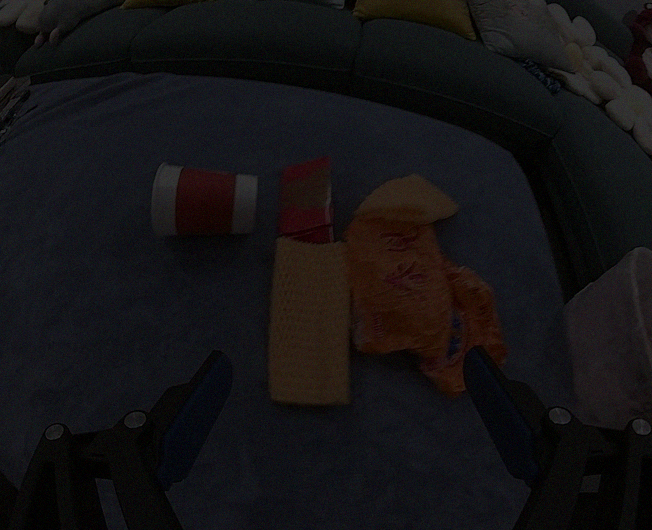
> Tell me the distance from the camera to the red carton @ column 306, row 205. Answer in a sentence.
Looking through the camera, the red carton @ column 306, row 205 is about 300 millimeters away.
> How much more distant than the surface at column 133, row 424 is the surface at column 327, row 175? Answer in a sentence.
The depth gap between the surface at column 133, row 424 and the farther surface at column 327, row 175 is 239 millimeters.
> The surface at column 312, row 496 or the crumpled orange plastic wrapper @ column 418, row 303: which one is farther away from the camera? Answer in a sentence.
Given the surface at column 312, row 496 and the crumpled orange plastic wrapper @ column 418, row 303, the farther one from the lens is the crumpled orange plastic wrapper @ column 418, row 303.
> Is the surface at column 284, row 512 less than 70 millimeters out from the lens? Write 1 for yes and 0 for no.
0
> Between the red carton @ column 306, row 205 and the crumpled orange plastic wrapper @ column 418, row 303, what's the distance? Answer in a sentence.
Taking depth into account, the red carton @ column 306, row 205 and the crumpled orange plastic wrapper @ column 418, row 303 are 137 millimeters apart.
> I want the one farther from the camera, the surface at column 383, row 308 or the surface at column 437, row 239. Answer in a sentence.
As for the surface at column 383, row 308 and the surface at column 437, row 239, the farther away is the surface at column 437, row 239.
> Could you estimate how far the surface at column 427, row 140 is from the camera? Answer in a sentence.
The distance from the camera to the surface at column 427, row 140 is 421 millimeters.
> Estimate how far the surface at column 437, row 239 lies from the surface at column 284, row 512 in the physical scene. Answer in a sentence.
The Euclidean distance from the surface at column 284, row 512 to the surface at column 437, row 239 measures 290 millimeters.
